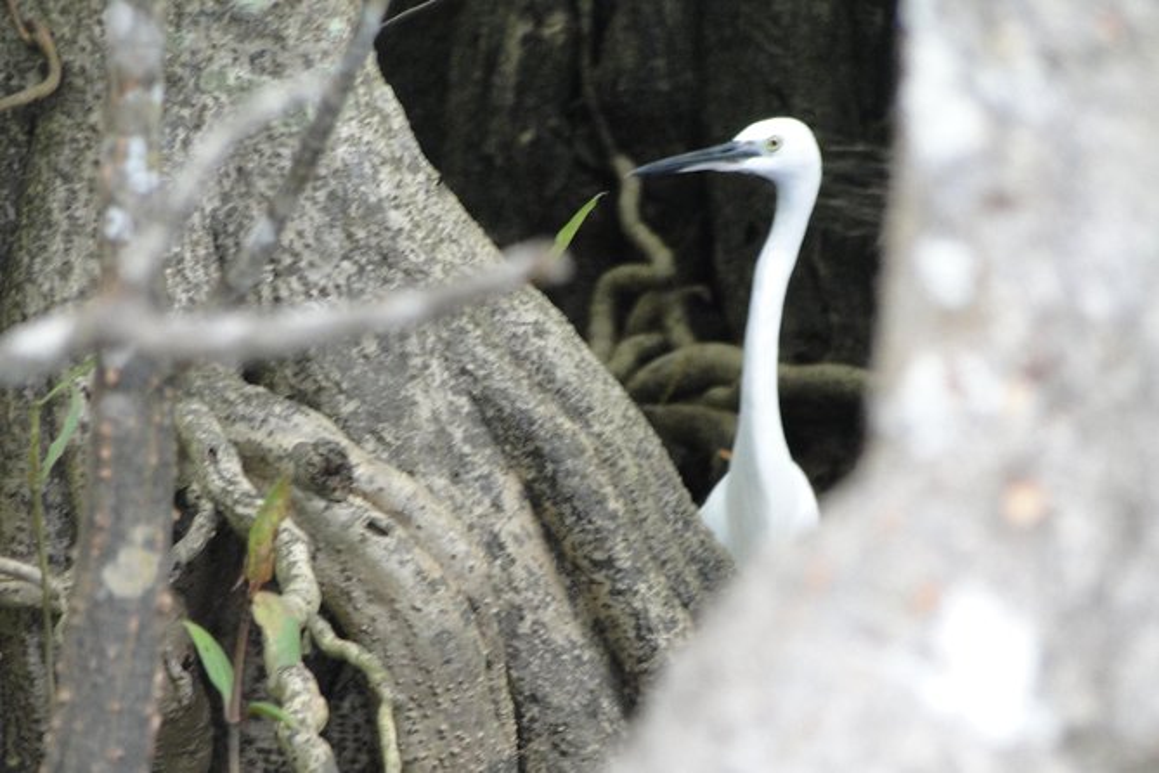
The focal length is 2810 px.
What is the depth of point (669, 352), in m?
2.30
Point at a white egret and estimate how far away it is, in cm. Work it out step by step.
Location: (757, 427)
Endpoints: (744, 558), (764, 122)
Apparent span = √((764 − 744)² + (558 − 122)²) = 436 px
Actual span ≈ 29.0 cm
Distance = focal length × actual span / apparent span = 2810 × 29.0 / 436 = 186.9 cm
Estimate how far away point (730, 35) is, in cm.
217.7
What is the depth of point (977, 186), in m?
0.95
